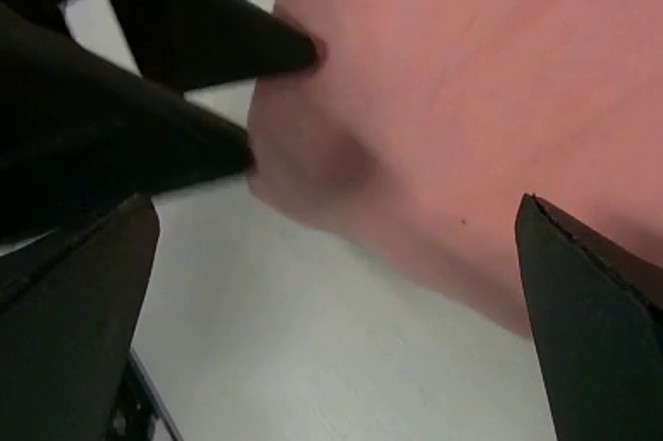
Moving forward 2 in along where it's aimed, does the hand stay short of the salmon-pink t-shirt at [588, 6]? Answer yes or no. yes
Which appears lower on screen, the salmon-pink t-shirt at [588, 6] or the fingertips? the fingertips
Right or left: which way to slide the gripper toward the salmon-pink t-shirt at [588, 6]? right
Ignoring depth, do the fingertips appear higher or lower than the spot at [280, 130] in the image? lower
